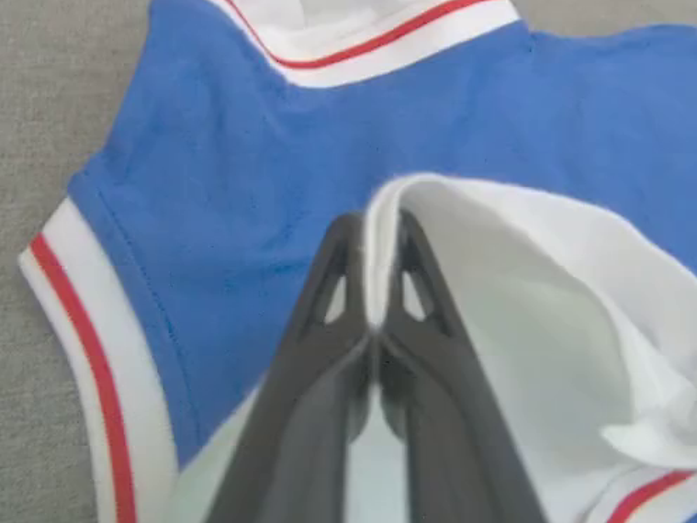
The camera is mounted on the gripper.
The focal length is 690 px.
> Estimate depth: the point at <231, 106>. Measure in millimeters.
Approximately 191 mm.
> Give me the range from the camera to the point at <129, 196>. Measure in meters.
Somewhere near 0.180 m.
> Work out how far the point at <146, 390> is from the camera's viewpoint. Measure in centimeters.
Maybe 16.3 cm.
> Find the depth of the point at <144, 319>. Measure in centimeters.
Its depth is about 16.8 cm.
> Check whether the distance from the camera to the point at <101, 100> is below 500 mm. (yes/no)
Yes.
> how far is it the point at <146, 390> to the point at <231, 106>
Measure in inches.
Estimated: 3.1 in.
